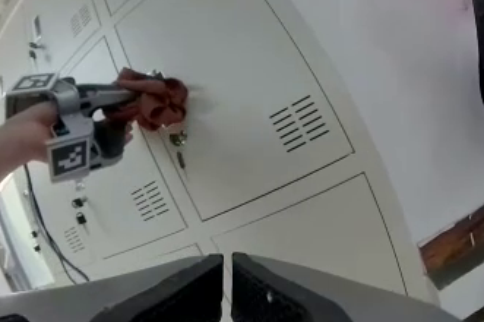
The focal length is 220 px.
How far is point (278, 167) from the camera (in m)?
0.313
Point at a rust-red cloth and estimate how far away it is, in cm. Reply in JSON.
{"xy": [160, 107], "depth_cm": 33.3}
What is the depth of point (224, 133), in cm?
33.5
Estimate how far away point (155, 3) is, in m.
0.359
